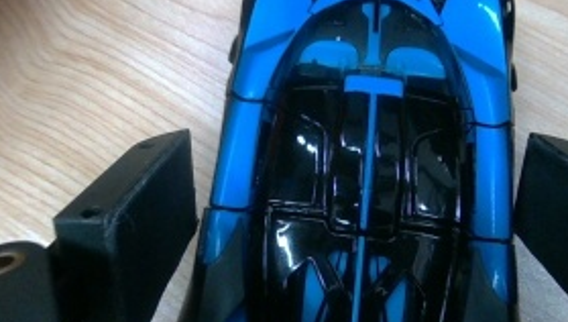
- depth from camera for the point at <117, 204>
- 6.5 centimetres
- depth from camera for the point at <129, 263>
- 6.7 centimetres
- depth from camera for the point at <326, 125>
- 7.9 centimetres
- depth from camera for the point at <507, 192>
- 7.7 centimetres
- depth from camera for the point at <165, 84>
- 13.0 centimetres
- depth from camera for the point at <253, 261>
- 7.6 centimetres
